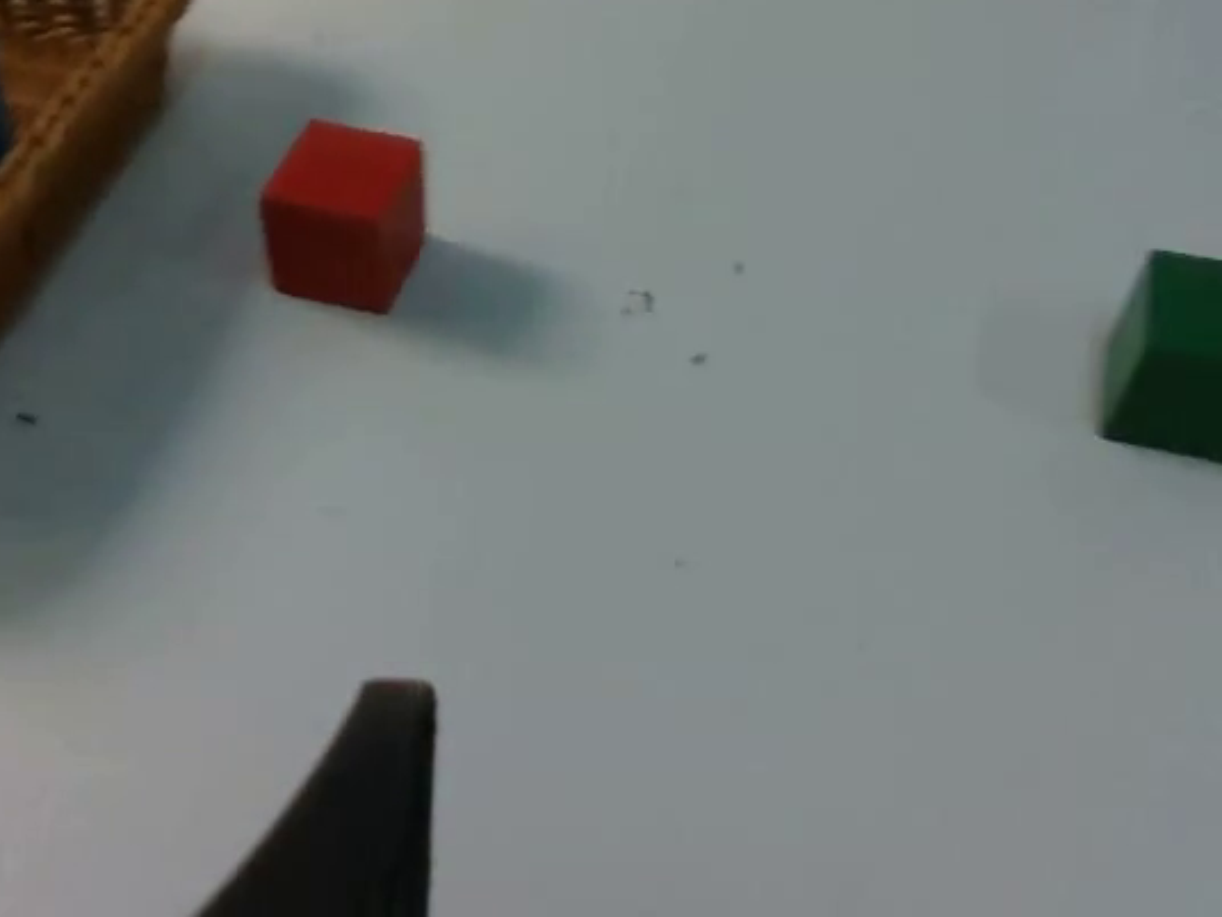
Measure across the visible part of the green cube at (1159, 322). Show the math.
Physical size ≈ 7.0 cm
Edges: (1159, 249), (1159, 450)
Size in pixels = 450 - 249 = 201 px
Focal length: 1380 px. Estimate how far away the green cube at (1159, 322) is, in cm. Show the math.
Depth = focal length * physical size / size in pixels = 1380 * 7.0 / 201 = 48.1 cm
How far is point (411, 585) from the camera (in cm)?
46.5
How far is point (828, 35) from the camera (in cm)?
67.1
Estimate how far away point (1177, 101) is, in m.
0.630
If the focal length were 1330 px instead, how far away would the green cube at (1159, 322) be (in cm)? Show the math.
Depth = focal length * physical size / size in pixels = 1330 * 7.0 / 201 = 46.3 cm
